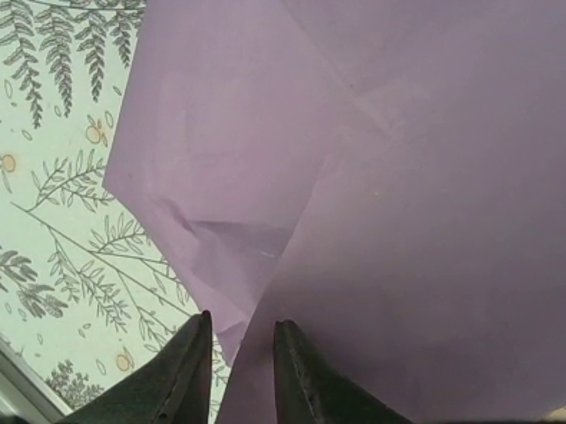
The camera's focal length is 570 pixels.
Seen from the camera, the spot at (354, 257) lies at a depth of 15 centimeters.
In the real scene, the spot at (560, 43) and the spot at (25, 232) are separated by 23 centimeters, point to point.
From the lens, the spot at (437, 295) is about 15 centimeters away.
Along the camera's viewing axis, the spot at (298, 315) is 15 centimeters out.
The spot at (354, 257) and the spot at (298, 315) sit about 2 centimeters from each other.
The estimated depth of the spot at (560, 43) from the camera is 14 centimeters.
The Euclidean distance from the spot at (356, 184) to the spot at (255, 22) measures 7 centimeters.
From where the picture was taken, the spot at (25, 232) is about 26 centimeters away.
